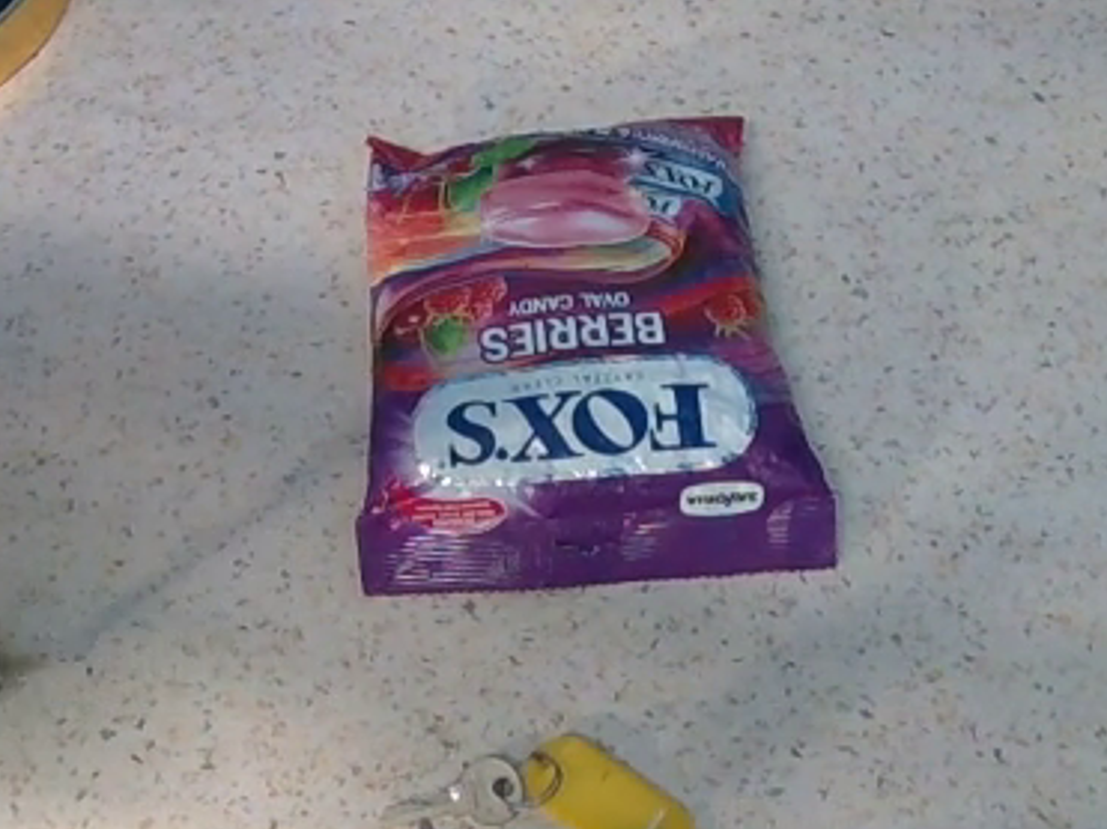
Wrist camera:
**Question:** Robot gripper fingers open to 8cm: is the candy bag at (577, 359) narrow enough to fit between them? (Y/N)
**Answer:** N

**Question:** If the robot picked up the candy bag at (577, 359), which way would it have to carry it in the image to reach the yellow-tagged key at (613, 803), down or up?
**Answer:** down

